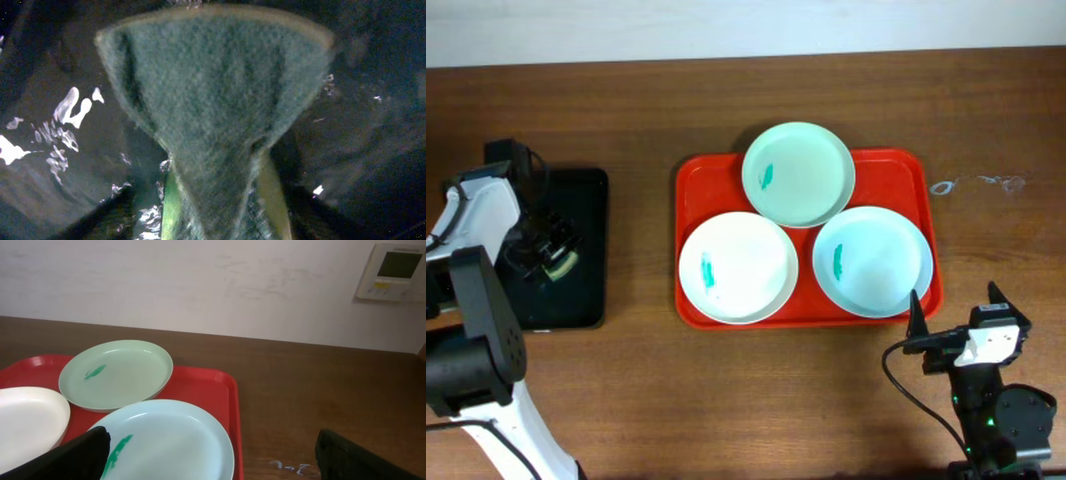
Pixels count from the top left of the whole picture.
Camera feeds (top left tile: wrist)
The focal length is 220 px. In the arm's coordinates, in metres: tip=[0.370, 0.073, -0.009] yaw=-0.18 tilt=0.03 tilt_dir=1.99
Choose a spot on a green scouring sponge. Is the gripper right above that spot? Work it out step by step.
Green scouring sponge: pixel (219, 100)
Spot straight below the gripper: (211, 197)
Error right in the picture ~ 0.002 m
Error up in the picture ~ 0.048 m
Picture right, in the arm's axes = (cos(yaw), sin(yaw)) = (cos(-0.18), sin(-0.18)) = (0.984, -0.179)
Picture up, in the arm's axes = (-sin(yaw), cos(yaw)) = (0.179, 0.984)
Move = error right * picture right + error up * picture up = 0.002 * (0.984, -0.179) + 0.048 * (0.179, 0.984) = (0.011, 0.047) m
Goal = tip + move = (0.370, 0.073) + (0.011, 0.047) = (0.381, 0.120) m
Distance to move = sqrt(0.011**2 + 0.047**2) = 0.048 m
Lined up (within 0.02 m)? 0.048 >= 0.02, so no
